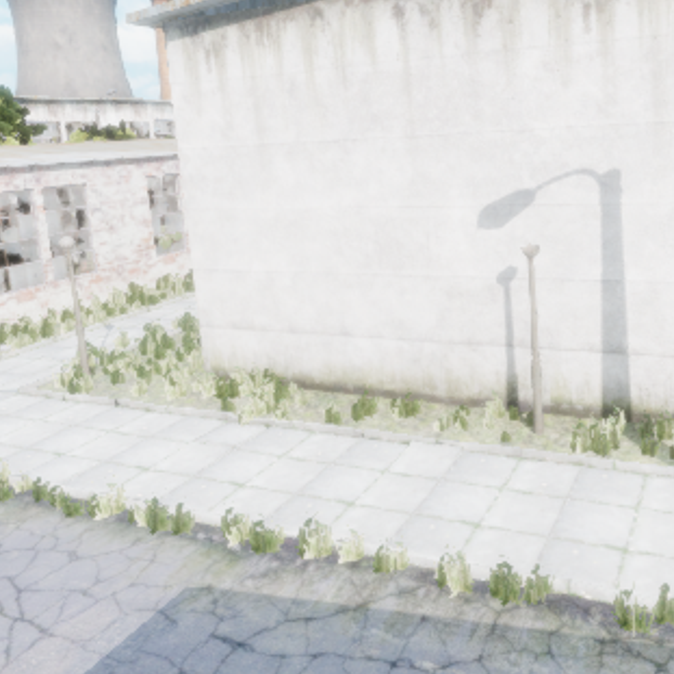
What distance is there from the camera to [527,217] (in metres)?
11.9

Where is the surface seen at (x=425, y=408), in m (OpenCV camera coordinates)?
(1.81, 1.35, 13.89)

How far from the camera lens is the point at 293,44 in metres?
13.4

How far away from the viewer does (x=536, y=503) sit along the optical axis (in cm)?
1006

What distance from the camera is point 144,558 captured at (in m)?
10.4

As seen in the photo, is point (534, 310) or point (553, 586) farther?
point (534, 310)

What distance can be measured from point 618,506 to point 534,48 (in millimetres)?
7457

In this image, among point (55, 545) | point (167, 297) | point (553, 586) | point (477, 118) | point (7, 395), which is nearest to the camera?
point (553, 586)

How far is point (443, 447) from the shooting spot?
473 inches

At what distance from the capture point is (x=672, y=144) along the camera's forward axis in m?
10.2

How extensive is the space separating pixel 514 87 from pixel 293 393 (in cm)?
794

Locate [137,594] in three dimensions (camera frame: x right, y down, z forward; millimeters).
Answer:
(-2297, 3041, 9616)

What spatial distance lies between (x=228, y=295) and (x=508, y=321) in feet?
21.4

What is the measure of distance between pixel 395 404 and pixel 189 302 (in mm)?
13038

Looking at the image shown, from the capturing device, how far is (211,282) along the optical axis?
16306 millimetres

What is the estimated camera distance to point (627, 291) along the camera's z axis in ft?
37.3

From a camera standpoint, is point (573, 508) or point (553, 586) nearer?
point (553, 586)

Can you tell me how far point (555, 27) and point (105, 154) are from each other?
2089cm

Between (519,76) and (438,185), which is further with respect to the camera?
(438,185)

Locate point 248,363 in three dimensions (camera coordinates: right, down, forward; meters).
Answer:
(-1.86, 0.48, 16.40)

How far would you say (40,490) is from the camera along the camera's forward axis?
1241cm

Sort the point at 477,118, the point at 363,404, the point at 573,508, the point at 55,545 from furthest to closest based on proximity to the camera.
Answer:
the point at 363,404 > the point at 477,118 > the point at 55,545 > the point at 573,508

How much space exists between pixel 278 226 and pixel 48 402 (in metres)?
6.49
